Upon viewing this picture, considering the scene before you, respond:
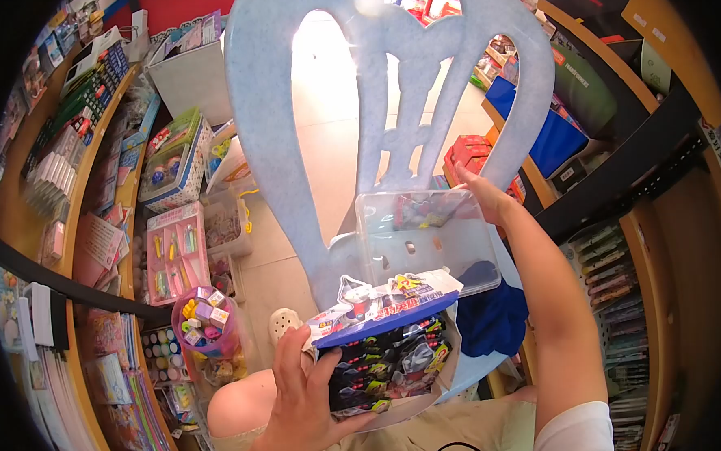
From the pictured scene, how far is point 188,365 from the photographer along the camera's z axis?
48.4 centimetres

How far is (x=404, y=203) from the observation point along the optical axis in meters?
0.44

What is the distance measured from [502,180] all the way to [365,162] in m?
0.26

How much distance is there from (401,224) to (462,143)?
0.31 m

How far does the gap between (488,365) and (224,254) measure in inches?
29.66

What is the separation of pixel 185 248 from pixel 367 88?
2.217 ft

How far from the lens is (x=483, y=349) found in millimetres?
347

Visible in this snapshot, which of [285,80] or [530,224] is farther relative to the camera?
[530,224]

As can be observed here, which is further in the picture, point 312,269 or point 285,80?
point 312,269

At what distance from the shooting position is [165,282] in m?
0.56

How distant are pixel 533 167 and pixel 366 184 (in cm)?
31.6

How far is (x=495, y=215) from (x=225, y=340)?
0.62m

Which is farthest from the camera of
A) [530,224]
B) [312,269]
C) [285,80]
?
[312,269]

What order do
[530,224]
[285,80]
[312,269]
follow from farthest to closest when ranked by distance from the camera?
[312,269], [530,224], [285,80]

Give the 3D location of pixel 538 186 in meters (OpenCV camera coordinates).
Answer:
(0.329, -0.075, 0.375)

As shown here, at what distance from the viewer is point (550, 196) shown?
35.9 cm

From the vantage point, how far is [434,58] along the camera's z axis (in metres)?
0.25

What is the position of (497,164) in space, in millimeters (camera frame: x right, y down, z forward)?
(246, -112, 393)

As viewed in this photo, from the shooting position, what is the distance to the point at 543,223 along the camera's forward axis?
1.274 ft

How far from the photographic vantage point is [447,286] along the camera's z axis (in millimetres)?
255

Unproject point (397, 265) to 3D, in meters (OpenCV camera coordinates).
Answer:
(0.066, 0.070, 0.439)

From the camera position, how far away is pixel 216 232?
0.77m
